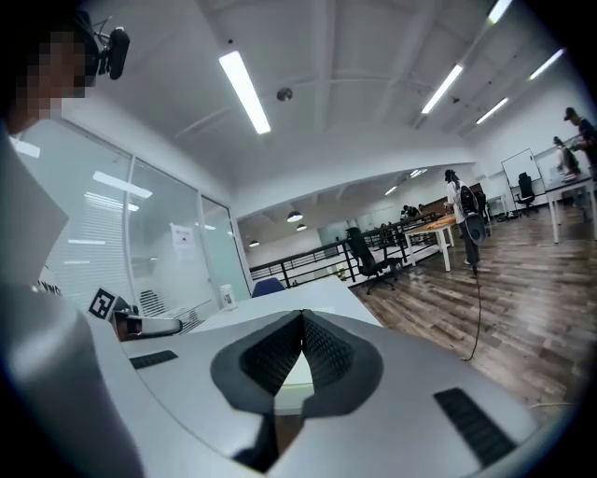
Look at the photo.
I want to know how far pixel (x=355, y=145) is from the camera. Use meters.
That's 2.69 metres.
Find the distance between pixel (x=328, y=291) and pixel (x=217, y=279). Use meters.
Around 1.64 metres, point to point.
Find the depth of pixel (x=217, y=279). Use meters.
Approximately 1.75 metres.
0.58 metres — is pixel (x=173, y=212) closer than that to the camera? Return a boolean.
false
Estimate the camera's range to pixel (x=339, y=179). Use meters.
Close to 2.69 metres.
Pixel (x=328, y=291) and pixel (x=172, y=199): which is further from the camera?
I'd go with pixel (x=172, y=199).
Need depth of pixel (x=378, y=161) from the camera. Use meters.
Close to 2.66 metres.
